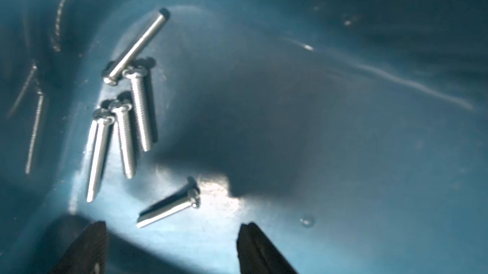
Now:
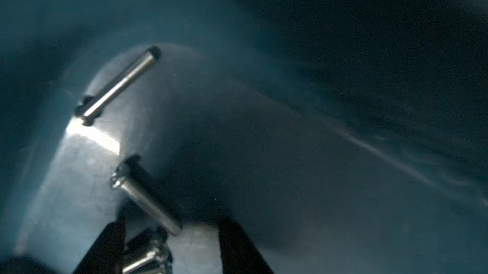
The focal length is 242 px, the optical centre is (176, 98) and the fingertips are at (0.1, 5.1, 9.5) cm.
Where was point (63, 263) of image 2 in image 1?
[107, 216]
